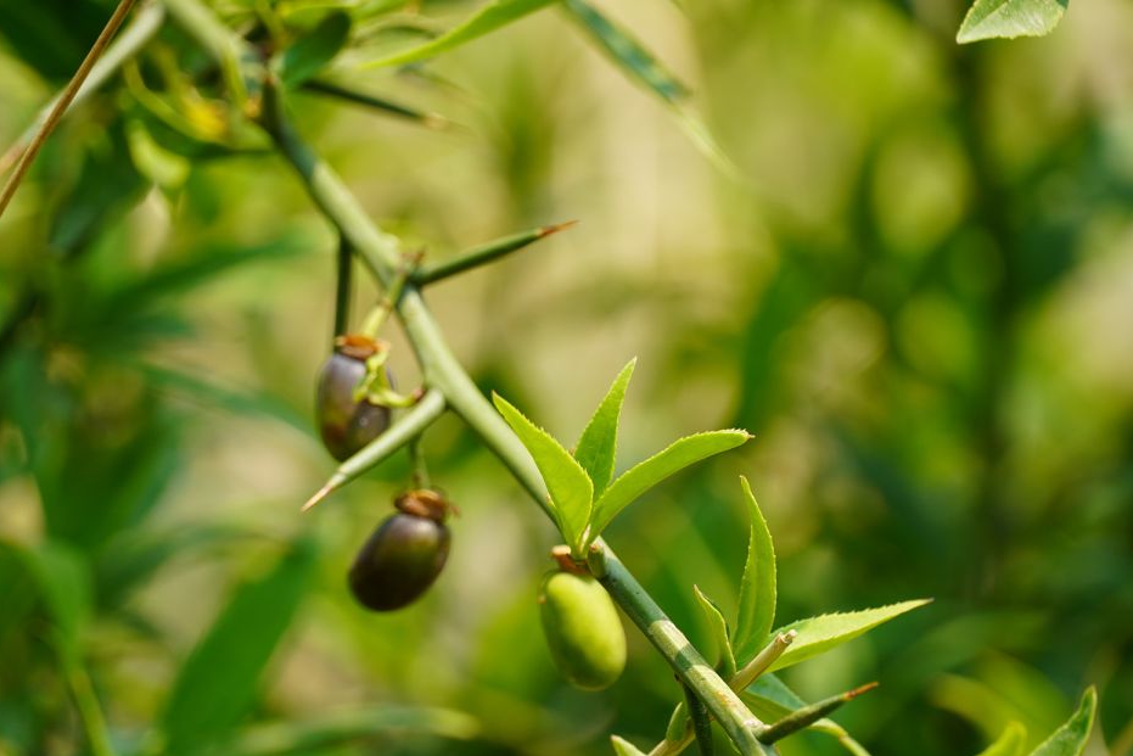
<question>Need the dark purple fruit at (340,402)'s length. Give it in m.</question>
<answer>0.011 meters</answer>
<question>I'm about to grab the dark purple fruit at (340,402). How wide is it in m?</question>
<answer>0.007 meters</answer>
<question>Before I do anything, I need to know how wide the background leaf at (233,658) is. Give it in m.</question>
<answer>0.009 meters</answer>
